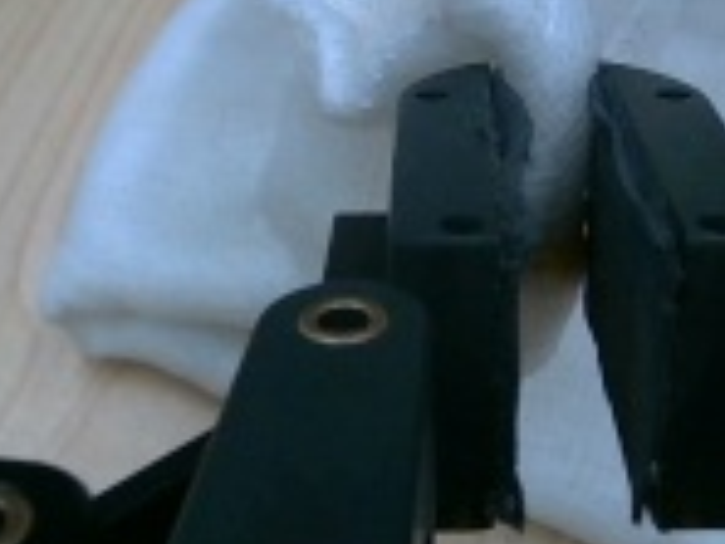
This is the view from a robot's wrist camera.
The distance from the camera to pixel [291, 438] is 0.065 m.
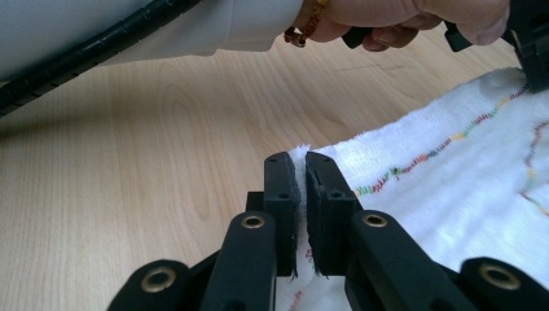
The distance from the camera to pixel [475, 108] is 0.193 m.
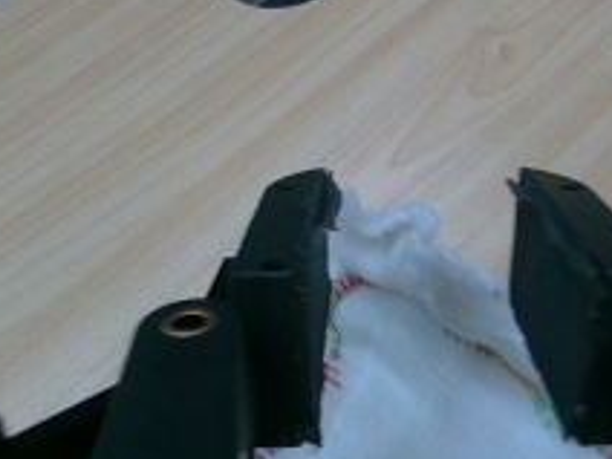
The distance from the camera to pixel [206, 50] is 0.232 m.
